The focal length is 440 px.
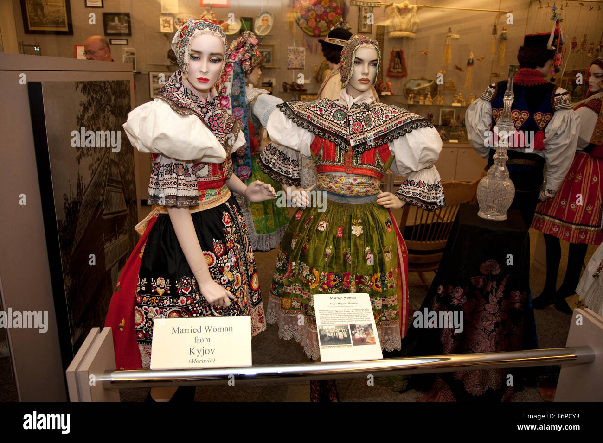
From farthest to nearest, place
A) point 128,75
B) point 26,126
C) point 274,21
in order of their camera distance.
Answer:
point 274,21, point 128,75, point 26,126

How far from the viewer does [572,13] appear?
17.2 ft

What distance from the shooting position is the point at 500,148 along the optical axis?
190cm

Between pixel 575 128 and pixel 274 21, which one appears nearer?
pixel 575 128

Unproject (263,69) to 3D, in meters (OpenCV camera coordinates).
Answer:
(-0.44, -1.76, 5.06)

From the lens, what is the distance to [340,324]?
1062mm

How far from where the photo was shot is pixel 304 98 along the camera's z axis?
17.3 feet

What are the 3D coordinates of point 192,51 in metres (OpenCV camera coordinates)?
(-0.32, -0.50, 1.29)

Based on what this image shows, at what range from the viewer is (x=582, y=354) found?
1.10m

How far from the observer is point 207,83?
132 centimetres

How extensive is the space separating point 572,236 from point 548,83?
1.03 meters

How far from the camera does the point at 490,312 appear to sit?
201 cm

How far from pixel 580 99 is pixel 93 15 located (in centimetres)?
576

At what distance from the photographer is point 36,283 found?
5.57ft

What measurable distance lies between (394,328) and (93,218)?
62.1 inches

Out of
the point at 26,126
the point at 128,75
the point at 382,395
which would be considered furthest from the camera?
the point at 128,75

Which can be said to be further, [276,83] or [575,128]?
[276,83]

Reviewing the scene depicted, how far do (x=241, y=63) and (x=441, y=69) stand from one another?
12.5ft

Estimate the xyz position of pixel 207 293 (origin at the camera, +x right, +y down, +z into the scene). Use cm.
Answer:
(-29, 22, 134)

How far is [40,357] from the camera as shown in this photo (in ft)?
5.63

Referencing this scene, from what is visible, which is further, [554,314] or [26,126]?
[554,314]

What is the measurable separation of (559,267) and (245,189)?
3.42 m

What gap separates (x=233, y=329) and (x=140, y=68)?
4.62 metres
